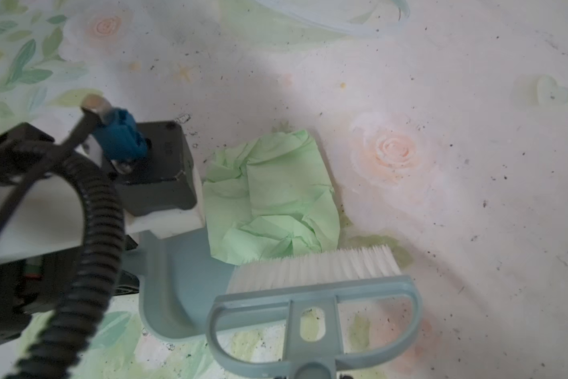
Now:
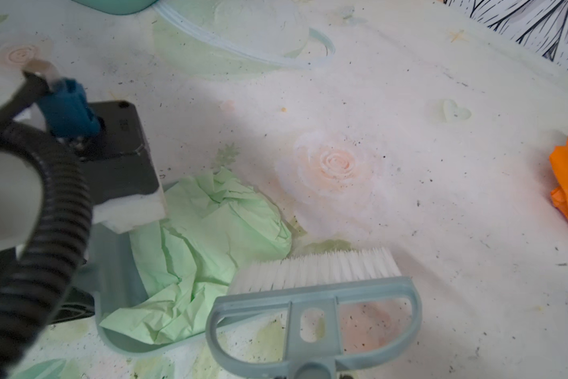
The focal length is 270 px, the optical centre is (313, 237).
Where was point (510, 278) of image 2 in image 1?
out of view
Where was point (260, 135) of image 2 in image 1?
[315, 114]
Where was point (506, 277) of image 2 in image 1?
out of view
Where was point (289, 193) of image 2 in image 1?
[339, 179]
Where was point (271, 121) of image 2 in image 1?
[328, 99]
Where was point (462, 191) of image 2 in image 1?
[544, 194]
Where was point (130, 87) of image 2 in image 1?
[195, 59]
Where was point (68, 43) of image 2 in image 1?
[145, 12]
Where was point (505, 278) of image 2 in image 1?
out of view
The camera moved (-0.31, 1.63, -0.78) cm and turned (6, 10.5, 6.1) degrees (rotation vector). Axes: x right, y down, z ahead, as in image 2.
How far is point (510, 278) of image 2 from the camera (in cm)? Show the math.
Match in image 1: out of view, so can't triangulate
Depth by eye ~ 23.4 cm
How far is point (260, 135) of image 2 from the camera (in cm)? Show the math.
Match in image 1: (315, 114)
Lens distortion: small, but non-square pixels can throw off triangulation
Depth by eye ~ 28.0 cm
